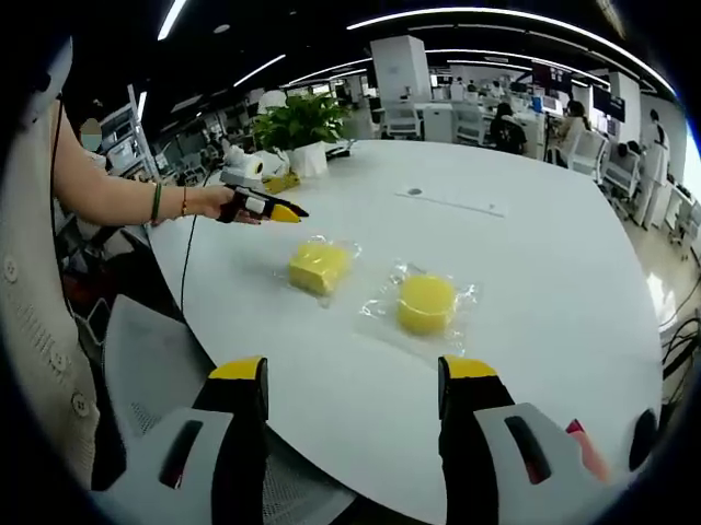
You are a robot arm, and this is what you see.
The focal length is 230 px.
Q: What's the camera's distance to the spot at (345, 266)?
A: About 38.7 centimeters
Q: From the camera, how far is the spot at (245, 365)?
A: About 9.1 centimeters
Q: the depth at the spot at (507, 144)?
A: About 188.7 centimeters
